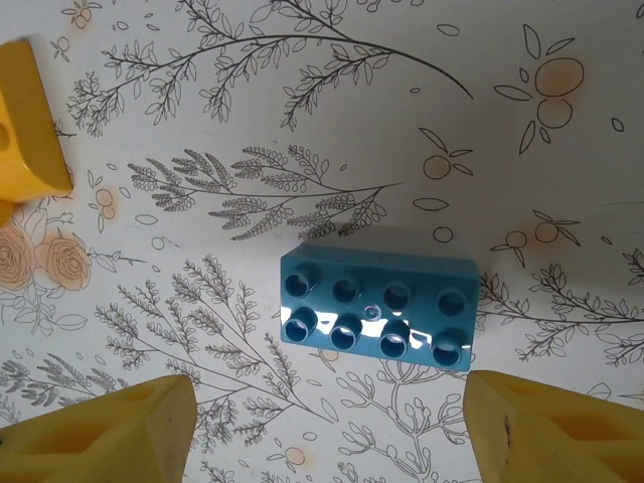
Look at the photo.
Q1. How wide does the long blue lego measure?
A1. 35 mm

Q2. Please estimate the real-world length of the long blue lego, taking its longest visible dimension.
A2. 62 mm

